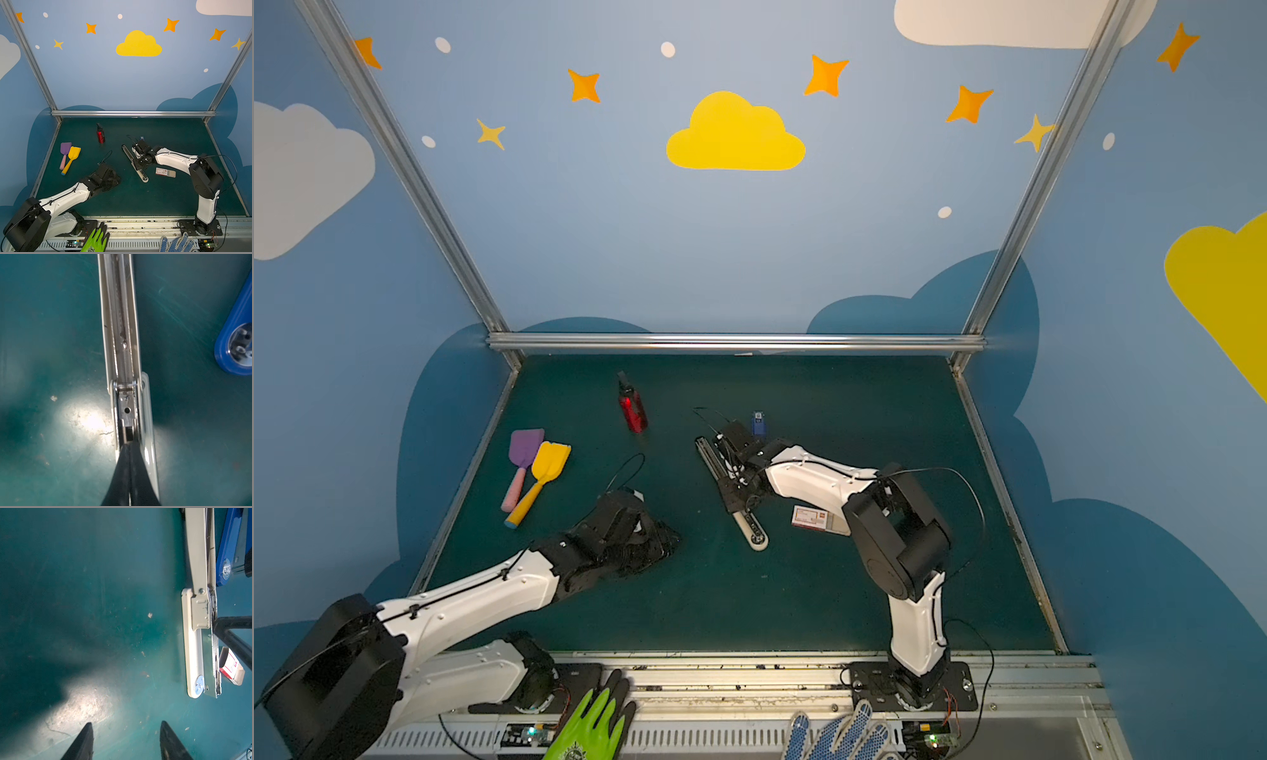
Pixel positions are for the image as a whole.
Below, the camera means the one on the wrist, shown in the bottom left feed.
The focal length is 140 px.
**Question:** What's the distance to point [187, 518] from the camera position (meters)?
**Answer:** Depth: 0.154 m.

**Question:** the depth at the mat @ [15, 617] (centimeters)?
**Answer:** The mat @ [15, 617] sits about 8.8 cm away.

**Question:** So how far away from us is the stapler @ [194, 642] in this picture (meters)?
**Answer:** Looks like 0.185 m.

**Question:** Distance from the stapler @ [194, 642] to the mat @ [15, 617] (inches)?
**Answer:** Looks like 7.4 in.

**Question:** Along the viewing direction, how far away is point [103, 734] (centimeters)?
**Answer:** Roughly 12.9 cm.

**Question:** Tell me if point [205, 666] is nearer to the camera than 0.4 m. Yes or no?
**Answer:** yes

